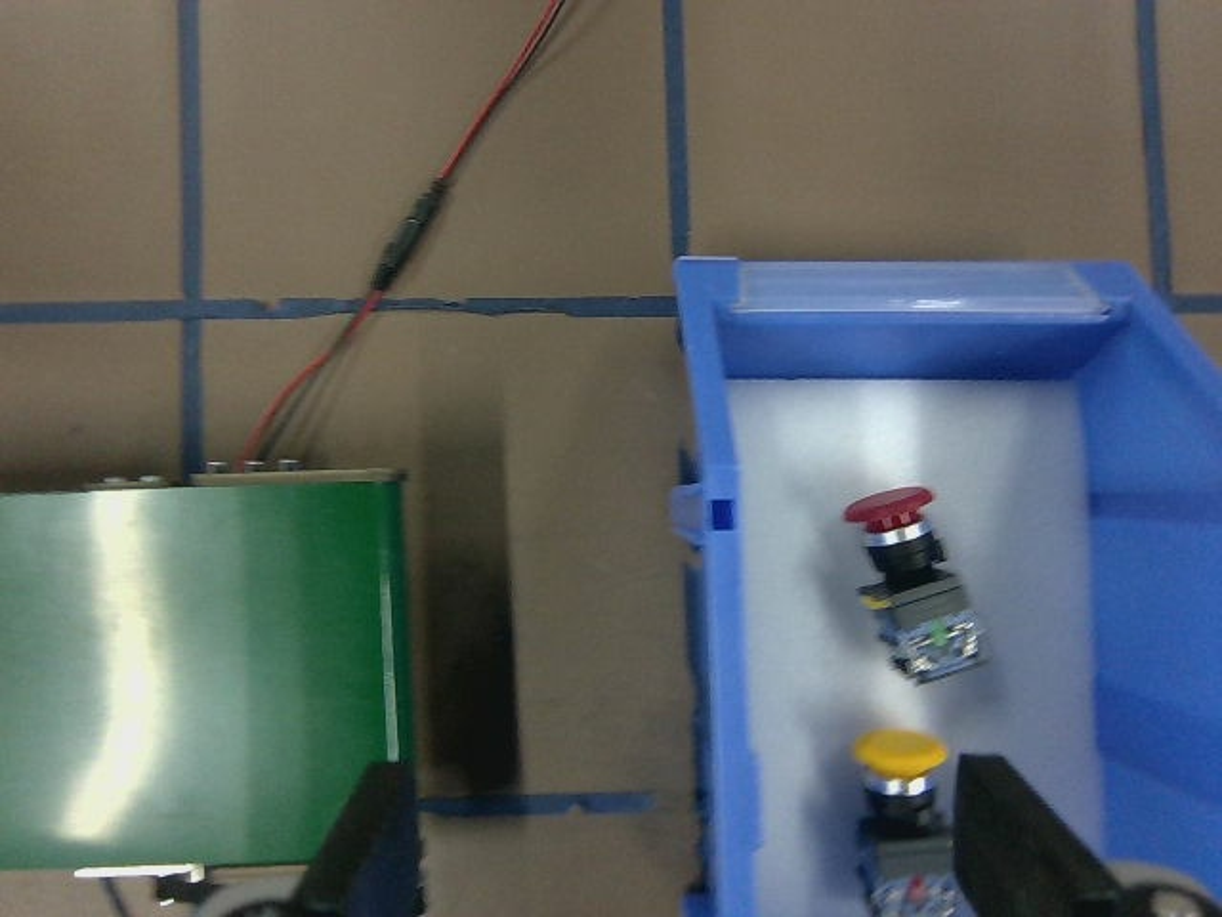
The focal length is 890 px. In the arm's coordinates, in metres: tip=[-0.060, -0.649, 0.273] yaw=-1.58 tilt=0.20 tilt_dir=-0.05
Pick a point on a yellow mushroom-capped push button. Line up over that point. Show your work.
Yellow mushroom-capped push button: at (892, 753)
Spot straight below the gripper: (639, 628)
Error right in the image: about 0.104 m
Error up in the image: about -0.049 m
Image right, in the arm's axes = (cos(yaw), sin(yaw)) = (cos(-1.58), sin(-1.58)) = (-0.009, -1.000)
Image up, in the arm's axes = (-sin(yaw), cos(yaw)) = (1.000, -0.009)
Move = error right * image right + error up * image up = 0.104 * (-0.009, -1.000) + (-0.049) * (1.000, -0.009) = (-0.050, -0.104) m
Target = tip + move = (-0.060, -0.649) + (-0.050, -0.104) = (-0.110, -0.753) m
Distance to move = sqrt((-0.050)^2 + (-0.104)^2) = 0.115 m
Already lined up (within 0.02 m)? 0.115 >= 0.02, so no
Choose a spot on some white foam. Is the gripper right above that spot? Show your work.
White foam: at (995, 447)
Spot straight below the gripper: (639, 628)
Error right in the image: about 0.163 m
Error up in the image: about 0.082 m
Image right, in the arm's axes = (cos(yaw), sin(yaw)) = (cos(-1.58), sin(-1.58)) = (-0.009, -1.000)
Image up, in the arm's axes = (-sin(yaw), cos(yaw)) = (1.000, -0.009)
Move = error right * image right + error up * image up = 0.163 * (-0.009, -1.000) + 0.082 * (1.000, -0.009) = (0.081, -0.164) m
Target = tip + move = (-0.060, -0.649) + (0.081, -0.164) = (0.021, -0.813) m
Distance to move = sqrt(0.081^2 + (-0.164)^2) = 0.183 m
Lined up (within 0.02 m)? 0.183 >= 0.02, so no
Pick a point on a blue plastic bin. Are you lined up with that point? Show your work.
Blue plastic bin: at (1089, 325)
Spot straight below the gripper: (639, 628)
Error right in the image: about 0.191 m
Error up in the image: about 0.129 m
Image right, in the arm's axes = (cos(yaw), sin(yaw)) = (cos(-1.58), sin(-1.58)) = (-0.009, -1.000)
Image up, in the arm's axes = (-sin(yaw), cos(yaw)) = (1.000, -0.009)
Move = error right * image right + error up * image up = 0.191 * (-0.009, -1.000) + 0.129 * (1.000, -0.009) = (0.127, -0.192) m
Target = tip + move = (-0.060, -0.649) + (0.127, -0.192) = (0.067, -0.841) m
Distance to move = sqrt(0.127^2 + (-0.192)^2) = 0.230 m
Lined up (within 0.02 m)? 0.230 >= 0.02, so no
